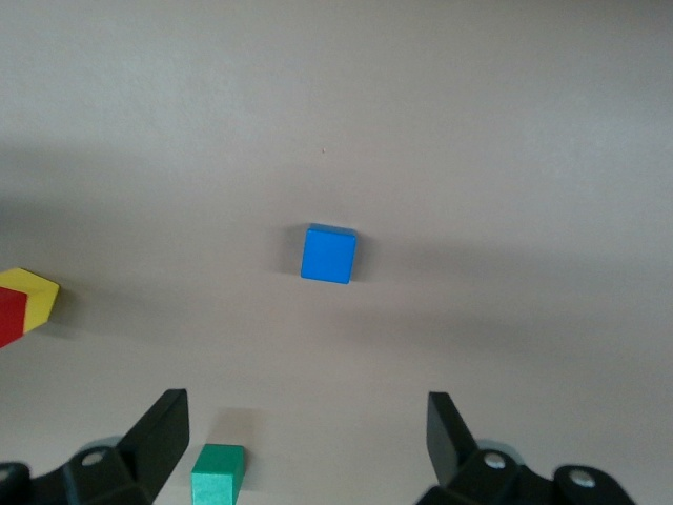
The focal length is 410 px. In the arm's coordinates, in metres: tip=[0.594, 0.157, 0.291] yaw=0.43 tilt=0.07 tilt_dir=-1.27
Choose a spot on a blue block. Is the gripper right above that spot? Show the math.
Blue block: pixel (330, 244)
Where the gripper would land: (327, 269)
Error right in the picture ≈ 0.004 m
Error up in the picture ≈ 0.025 m
Picture right, in the arm's axes = (cos(yaw), sin(yaw)) = (cos(0.43), sin(0.43)) = (0.909, 0.417)
Picture up, in the arm's axes = (-sin(yaw), cos(yaw)) = (-0.417, 0.909)
Move = error right * picture right + error up * picture up = 0.004 * (0.909, 0.417) + 0.025 * (-0.417, 0.909) = (-0.007, 0.024) m
Target = tip + move = (0.594, 0.157) + (-0.007, 0.024) = (0.587, 0.181) m
Distance to move = sqrt((-0.007)^2 + 0.024^2) = 0.025 m
Lined up (within 0.02 m)? 0.025 >= 0.02, so no
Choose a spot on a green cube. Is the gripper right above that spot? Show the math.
Green cube: pixel (218, 470)
Where the gripper would land: (327, 269)
Error right in the picture ≈ -0.131 m
Error up in the picture ≈ -0.238 m
Picture right, in the arm's axes = (cos(yaw), sin(yaw)) = (cos(0.43), sin(0.43)) = (0.909, 0.417)
Picture up, in the arm's axes = (-sin(yaw), cos(yaw)) = (-0.417, 0.909)
Move = error right * picture right + error up * picture up = -0.131 * (0.909, 0.417) + (-0.238) * (-0.417, 0.909) = (-0.020, -0.271) m
Target = tip + move = (0.594, 0.157) + (-0.020, -0.271) = (0.574, -0.114) m
Distance to move = sqrt((-0.020)^2 + (-0.271)^2) = 0.272 m
Lined up (within 0.02 m)? 0.272 >= 0.02, so no
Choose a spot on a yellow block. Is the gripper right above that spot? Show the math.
Yellow block: pixel (40, 289)
Where the gripper would land: (327, 269)
Error right in the picture ≈ -0.308 m
Error up in the picture ≈ -0.022 m
Picture right, in the arm's axes = (cos(yaw), sin(yaw)) = (cos(0.43), sin(0.43)) = (0.909, 0.417)
Picture up, in the arm's axes = (-sin(yaw), cos(yaw)) = (-0.417, 0.909)
Move = error right * picture right + error up * picture up = -0.308 * (0.909, 0.417) + (-0.022) * (-0.417, 0.909) = (-0.271, -0.148) m
Target = tip + move = (0.594, 0.157) + (-0.271, -0.148) = (0.323, 0.009) m
Distance to move = sqrt((-0.271)^2 + (-0.148)^2) = 0.309 m
Lined up (within 0.02 m)? 0.309 >= 0.02, so no
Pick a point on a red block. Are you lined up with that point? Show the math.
Red block: pixel (13, 300)
Where the gripper would land: (327, 269)
Error right in the picture ≈ -0.305 m
Error up in the picture ≈ -0.022 m
Picture right, in the arm's axes = (cos(yaw), sin(yaw)) = (cos(0.43), sin(0.43)) = (0.909, 0.417)
Picture up, in the arm's axes = (-sin(yaw), cos(yaw)) = (-0.417, 0.909)
Move = error right * picture right + error up * picture up = -0.305 * (0.909, 0.417) + (-0.022) * (-0.417, 0.909) = (-0.268, -0.147) m
Target = tip + move = (0.594, 0.157) + (-0.268, -0.147) = (0.326, 0.010) m
Distance to move = sqrt((-0.268)^2 + (-0.147)^2) = 0.306 m
Lined up (within 0.02 m)? 0.306 >= 0.02, so no
